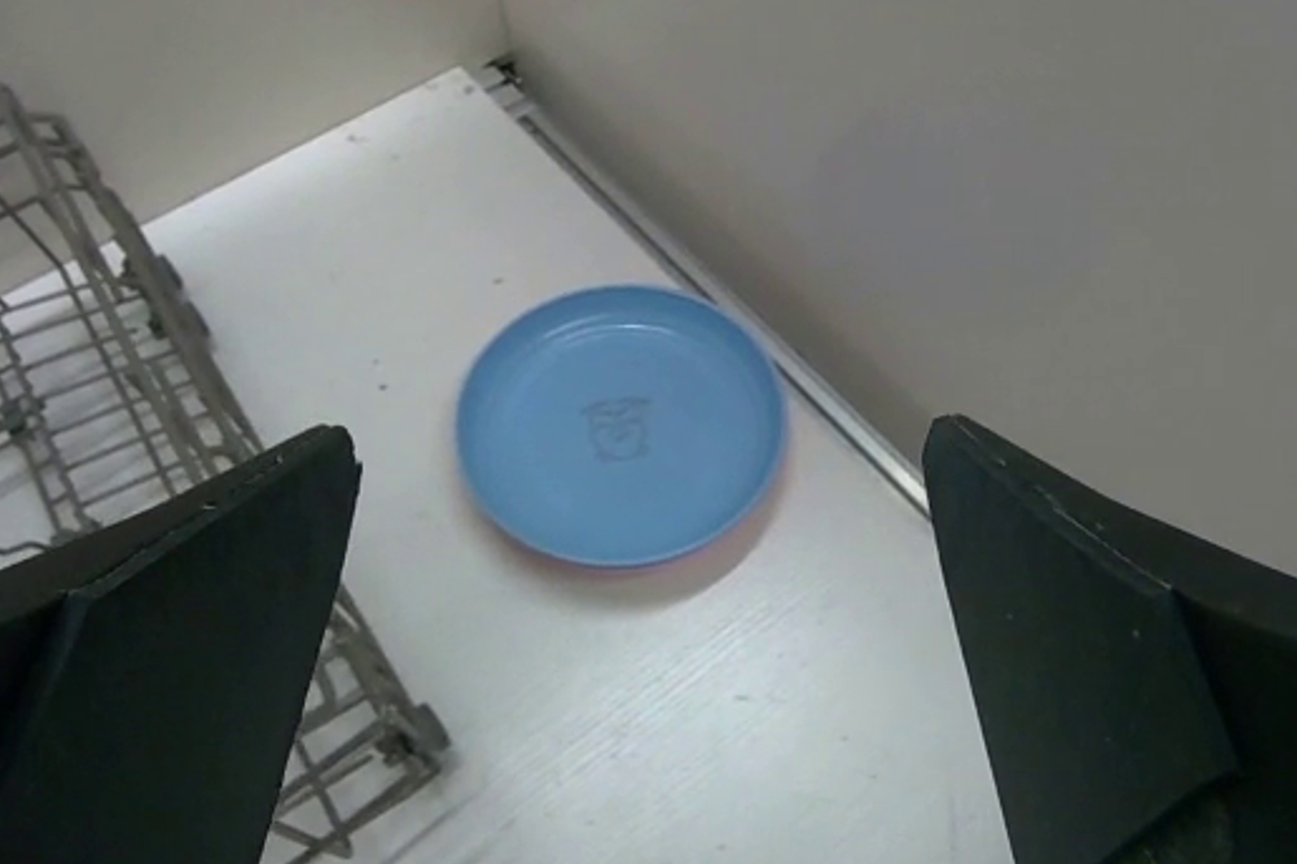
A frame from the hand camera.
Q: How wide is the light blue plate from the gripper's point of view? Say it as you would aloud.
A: eight inches
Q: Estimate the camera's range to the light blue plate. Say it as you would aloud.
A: twenty-four inches
